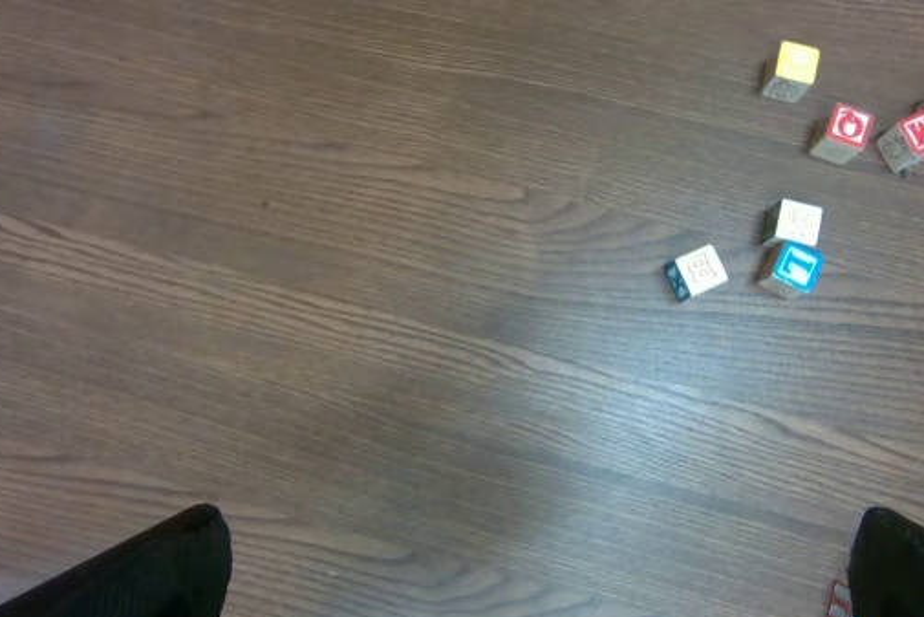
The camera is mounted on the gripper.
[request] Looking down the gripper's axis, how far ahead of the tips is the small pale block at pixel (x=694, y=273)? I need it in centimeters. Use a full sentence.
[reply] The along-axis distance from the fingertips to the small pale block at pixel (x=694, y=273) works out to 33.1 centimeters.
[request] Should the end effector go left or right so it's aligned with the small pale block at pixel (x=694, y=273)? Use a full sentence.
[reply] Relative to my fingers, the small pale block at pixel (x=694, y=273) is on my right.
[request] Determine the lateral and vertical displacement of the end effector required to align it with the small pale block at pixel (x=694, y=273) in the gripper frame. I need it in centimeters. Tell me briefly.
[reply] Go 11.7 centimeters to the right and 7.9 centimeters down.
